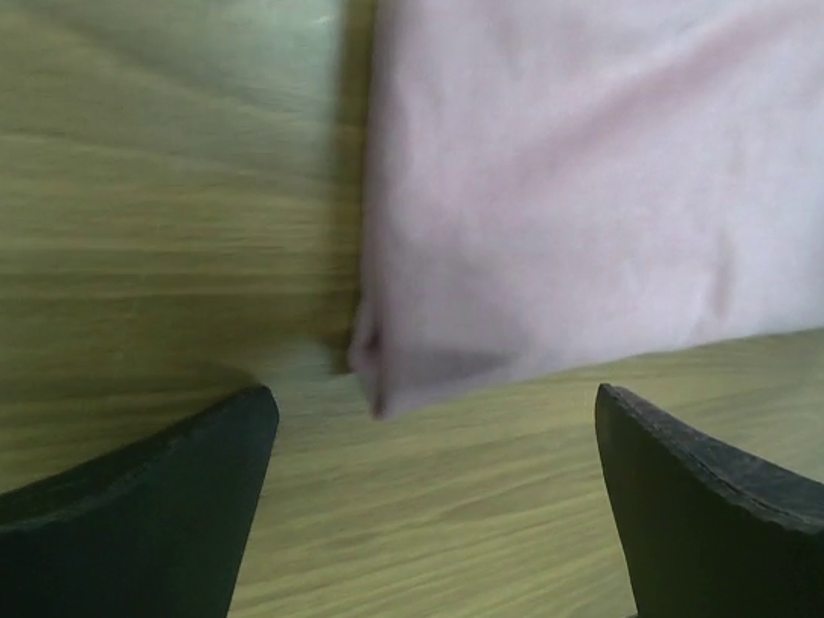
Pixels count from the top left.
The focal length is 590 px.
Please tell me the depth of the cloth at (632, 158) as seen from the camera. [millimeters] Number only.
Answer:
169
Does the extended centerline of the gripper come within 30 mm of the cloth?
Answer:
No.
